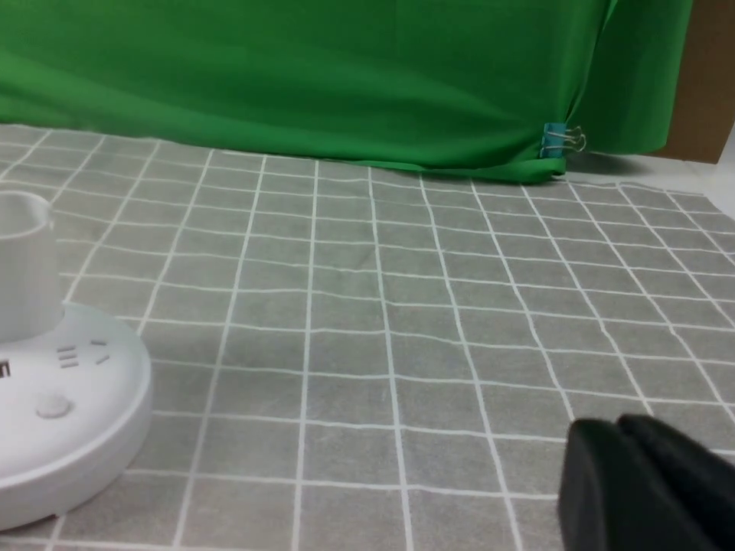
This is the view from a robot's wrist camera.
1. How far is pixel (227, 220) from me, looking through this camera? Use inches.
Estimated at 20.2 inches.
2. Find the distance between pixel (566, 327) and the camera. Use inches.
It's 17.4 inches away.
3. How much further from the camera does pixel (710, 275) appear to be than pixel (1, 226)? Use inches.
8.0 inches farther.
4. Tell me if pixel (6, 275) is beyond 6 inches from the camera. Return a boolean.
True
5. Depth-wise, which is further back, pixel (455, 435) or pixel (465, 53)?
Pixel (465, 53), by depth.
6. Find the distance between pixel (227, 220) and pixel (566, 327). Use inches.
Somewhere around 9.9 inches.
